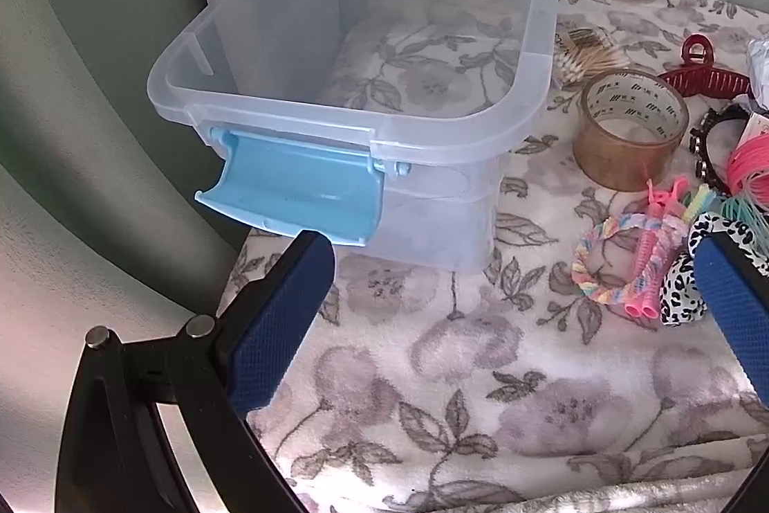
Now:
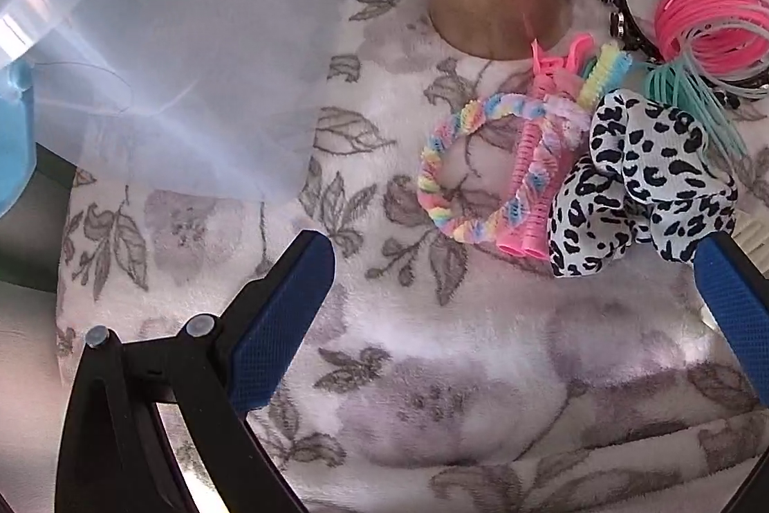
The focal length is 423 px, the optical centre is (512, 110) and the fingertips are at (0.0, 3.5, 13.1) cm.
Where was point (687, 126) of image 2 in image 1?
[745, 230]
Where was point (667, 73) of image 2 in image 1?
[734, 202]
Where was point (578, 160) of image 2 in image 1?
[680, 253]
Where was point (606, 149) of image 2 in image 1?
[699, 245]
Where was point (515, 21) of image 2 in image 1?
[638, 167]
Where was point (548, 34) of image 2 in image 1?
[657, 176]
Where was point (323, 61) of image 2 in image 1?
[499, 181]
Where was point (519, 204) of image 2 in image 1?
[644, 278]
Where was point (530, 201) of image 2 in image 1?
[651, 277]
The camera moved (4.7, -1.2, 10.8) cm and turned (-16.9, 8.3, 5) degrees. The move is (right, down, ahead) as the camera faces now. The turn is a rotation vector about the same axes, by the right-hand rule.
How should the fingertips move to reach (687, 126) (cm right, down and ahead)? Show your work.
In image 1: (745, 230)
Lens distortion: too large to triangulate
Depth ~ 12.2 cm
Right of the camera ~ 5.4 cm
Down from the camera ~ 0.5 cm
From the fingertips = (right, down, depth) - fingertips = (5.4, 0.5, 12.2) - (0.0, 3.5, 13.1) = (5.4, -3.0, -0.9) cm
Would the fingertips close on that exact spot? no
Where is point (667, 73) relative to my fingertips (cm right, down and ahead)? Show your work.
In image 1: (734, 202)
Lens distortion: too large to triangulate
Depth ~ 18.5 cm
Right of the camera ~ 7.1 cm
Down from the camera ~ -1.7 cm
From the fingertips = (right, down, depth) - fingertips = (7.1, -1.7, 18.5) - (0.0, 3.5, 13.1) = (7.1, -5.2, 5.4) cm
Would the fingertips close on that exact spot? no
